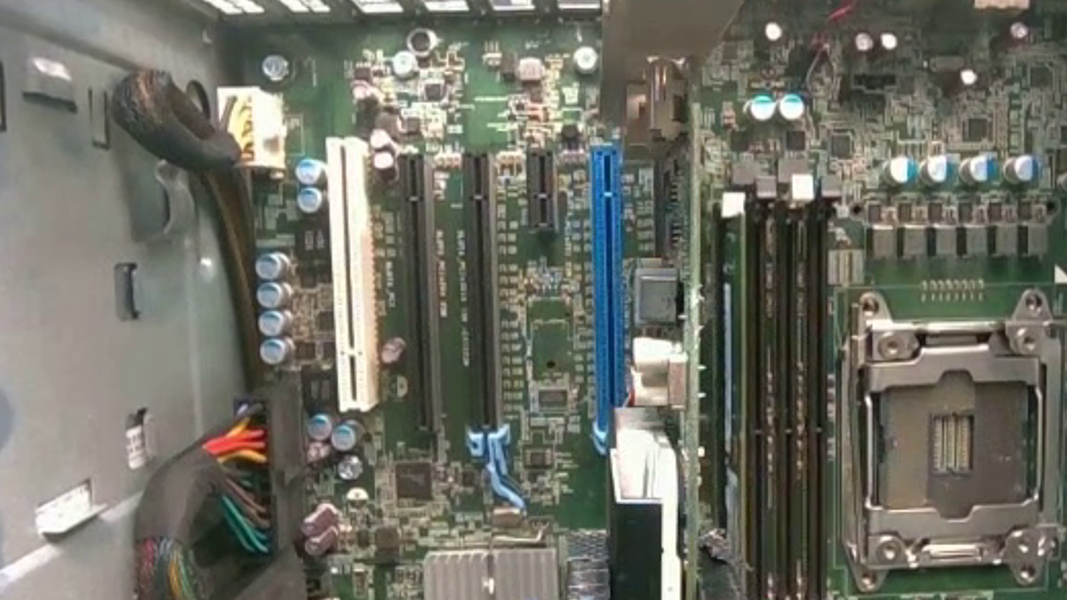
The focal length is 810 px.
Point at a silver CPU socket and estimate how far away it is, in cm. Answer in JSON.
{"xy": [951, 412], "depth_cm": 27.1}
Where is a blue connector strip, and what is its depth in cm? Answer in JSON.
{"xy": [605, 160], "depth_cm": 25.9}
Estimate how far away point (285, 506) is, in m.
0.252
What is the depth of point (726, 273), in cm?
25.6
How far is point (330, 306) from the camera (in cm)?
26.5
